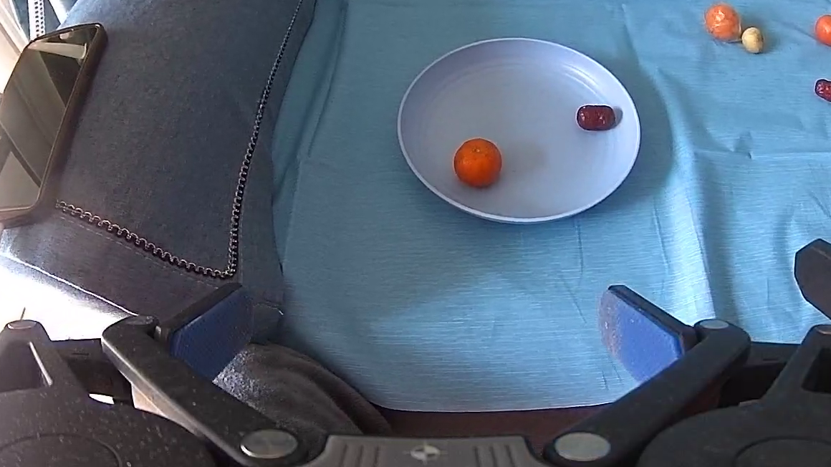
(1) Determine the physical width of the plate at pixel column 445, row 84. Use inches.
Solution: The plate at pixel column 445, row 84: about 7.9 inches.
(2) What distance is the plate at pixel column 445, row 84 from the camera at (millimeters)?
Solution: That's 472 millimeters.
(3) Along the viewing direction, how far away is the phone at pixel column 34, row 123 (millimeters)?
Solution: Its depth is about 275 millimeters.
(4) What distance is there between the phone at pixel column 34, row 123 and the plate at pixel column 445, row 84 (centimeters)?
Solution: 33.7 centimeters or so.
